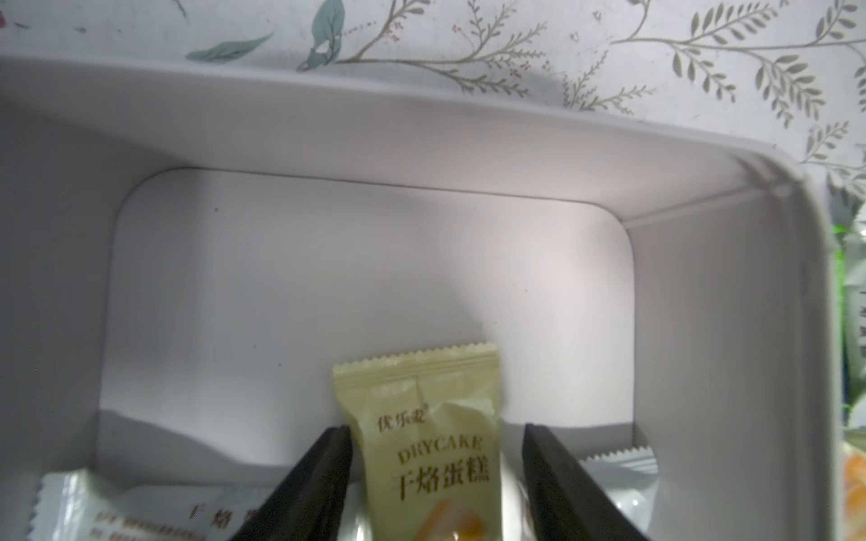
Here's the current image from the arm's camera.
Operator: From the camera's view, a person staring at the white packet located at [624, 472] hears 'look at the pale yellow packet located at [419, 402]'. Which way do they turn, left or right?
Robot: Left.
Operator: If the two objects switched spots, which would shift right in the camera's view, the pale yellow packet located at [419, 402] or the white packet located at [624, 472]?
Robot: The pale yellow packet.
